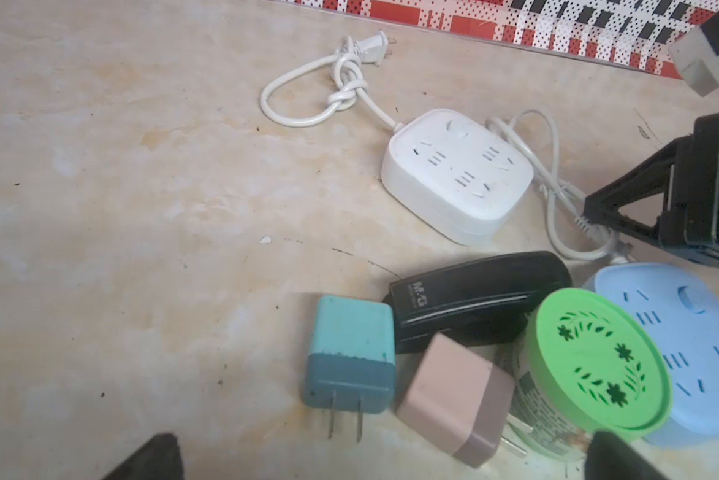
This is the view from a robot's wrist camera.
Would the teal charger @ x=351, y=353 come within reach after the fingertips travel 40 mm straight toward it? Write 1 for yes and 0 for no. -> 0
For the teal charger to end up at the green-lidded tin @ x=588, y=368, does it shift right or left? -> Right.
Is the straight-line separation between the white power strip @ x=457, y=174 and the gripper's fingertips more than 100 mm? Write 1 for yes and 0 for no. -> 1
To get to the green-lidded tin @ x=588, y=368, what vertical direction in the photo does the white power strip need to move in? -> Down.
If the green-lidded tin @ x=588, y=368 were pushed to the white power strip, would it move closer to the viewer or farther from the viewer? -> Farther.
